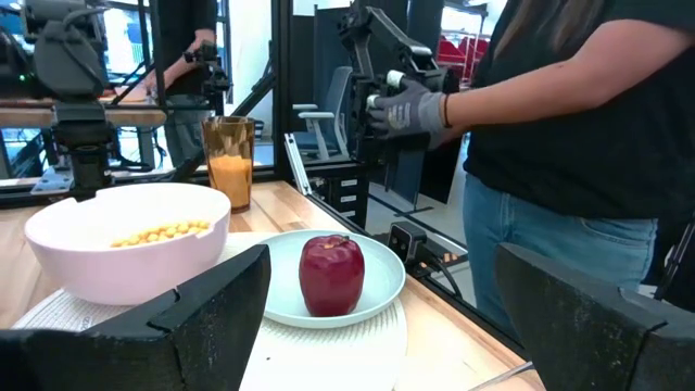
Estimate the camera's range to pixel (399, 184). 3.53 m
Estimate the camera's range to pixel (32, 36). 0.43 m
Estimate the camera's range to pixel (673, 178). 0.50 m
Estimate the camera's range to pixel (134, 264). 0.31 m
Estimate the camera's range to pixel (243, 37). 3.38 m
